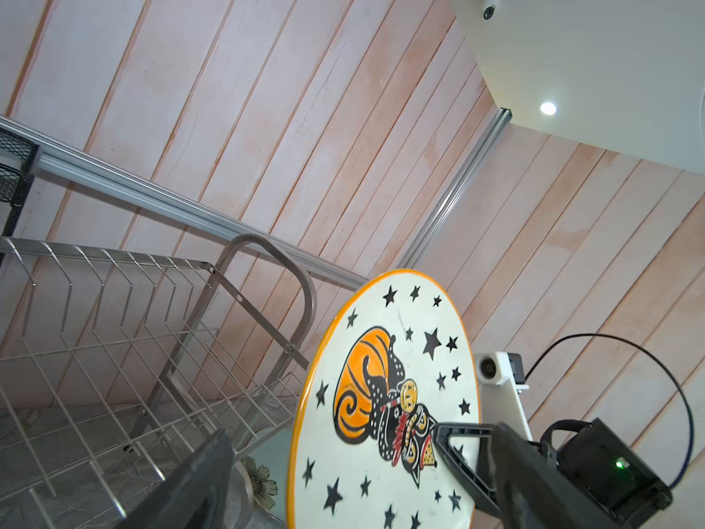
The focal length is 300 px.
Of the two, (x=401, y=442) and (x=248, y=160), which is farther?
(x=248, y=160)

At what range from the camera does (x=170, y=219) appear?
0.473 m

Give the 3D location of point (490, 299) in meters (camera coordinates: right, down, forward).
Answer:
(0.337, 0.081, 0.707)

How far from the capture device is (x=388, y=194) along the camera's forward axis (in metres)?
0.741

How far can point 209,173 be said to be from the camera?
477mm

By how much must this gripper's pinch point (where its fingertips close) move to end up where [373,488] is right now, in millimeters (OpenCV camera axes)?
(10, 76, 84)

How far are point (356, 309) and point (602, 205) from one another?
0.711 m

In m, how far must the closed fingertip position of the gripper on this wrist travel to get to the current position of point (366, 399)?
0.094

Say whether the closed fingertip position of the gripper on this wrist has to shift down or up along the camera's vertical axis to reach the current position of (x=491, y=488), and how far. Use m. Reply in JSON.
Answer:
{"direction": "down", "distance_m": 0.119}

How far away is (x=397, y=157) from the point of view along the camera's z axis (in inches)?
27.71

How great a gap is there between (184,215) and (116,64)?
176mm

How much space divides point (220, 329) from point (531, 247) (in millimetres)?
713

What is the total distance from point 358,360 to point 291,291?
527 millimetres

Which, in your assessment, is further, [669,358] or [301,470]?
[669,358]

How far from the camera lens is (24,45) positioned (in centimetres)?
31.3

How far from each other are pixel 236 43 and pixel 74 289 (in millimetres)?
397

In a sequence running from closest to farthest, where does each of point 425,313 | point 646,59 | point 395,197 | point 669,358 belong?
point 425,313 < point 646,59 < point 669,358 < point 395,197

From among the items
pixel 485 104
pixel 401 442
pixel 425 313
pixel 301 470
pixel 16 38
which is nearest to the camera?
pixel 301 470

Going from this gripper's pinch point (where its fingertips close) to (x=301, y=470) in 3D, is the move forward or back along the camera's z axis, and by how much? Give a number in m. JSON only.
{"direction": "forward", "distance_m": 0.047}

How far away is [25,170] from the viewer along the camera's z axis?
0.270 meters

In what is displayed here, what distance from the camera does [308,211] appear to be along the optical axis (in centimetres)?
62.4

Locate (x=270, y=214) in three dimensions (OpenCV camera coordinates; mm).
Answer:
(-156, -88, 576)

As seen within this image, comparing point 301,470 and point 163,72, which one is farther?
point 163,72

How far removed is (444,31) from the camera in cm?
61.4

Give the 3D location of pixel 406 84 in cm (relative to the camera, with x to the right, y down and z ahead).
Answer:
(11.3, -35.0, 62.2)

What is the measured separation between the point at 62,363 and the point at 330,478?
0.530 m

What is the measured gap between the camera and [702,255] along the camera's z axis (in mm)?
513
